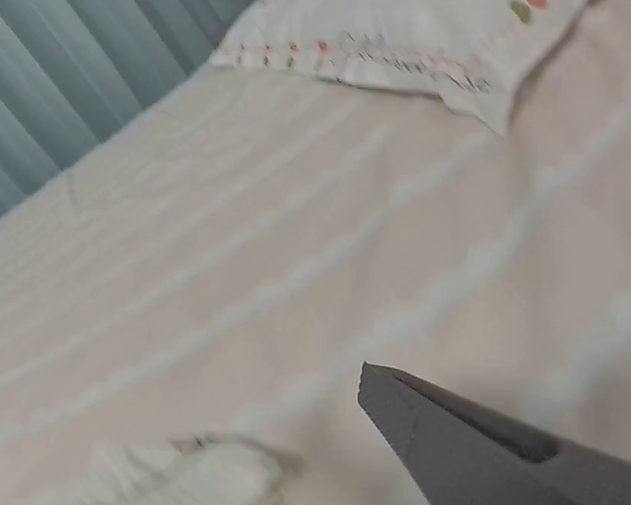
more distant of point (26,411) / point (210,130): point (210,130)
sensor-to-point (368,102) distance (inches): 15
nearest pick (point (62,16), point (302,358)): point (302,358)
point (63,355) depth from viewpoint (inches): 11
camera range to point (87,221) (inches): 20
